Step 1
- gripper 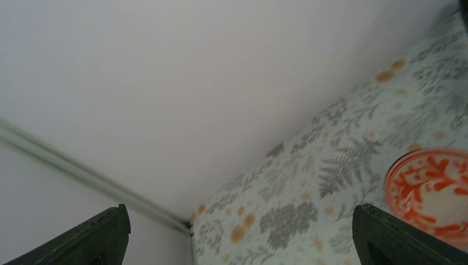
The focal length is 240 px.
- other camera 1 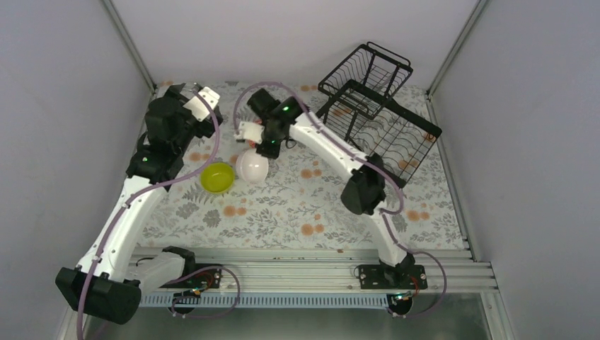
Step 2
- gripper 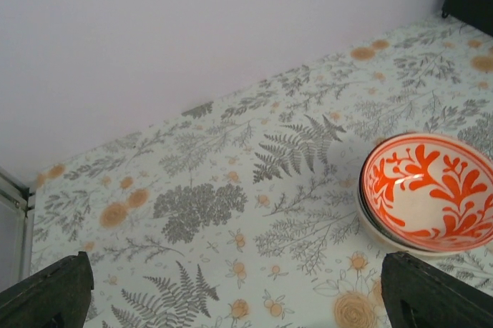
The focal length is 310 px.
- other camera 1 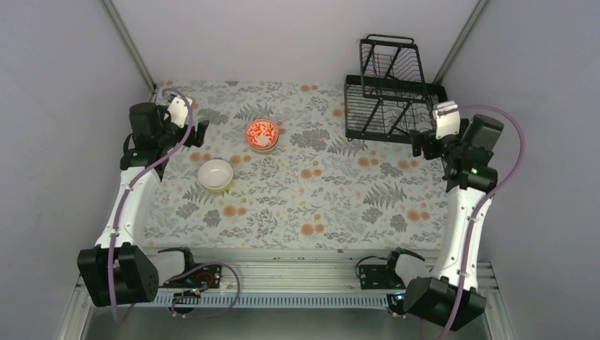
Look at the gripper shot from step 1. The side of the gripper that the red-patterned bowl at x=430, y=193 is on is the right.
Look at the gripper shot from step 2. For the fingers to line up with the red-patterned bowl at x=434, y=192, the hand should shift 0.20 meters right.
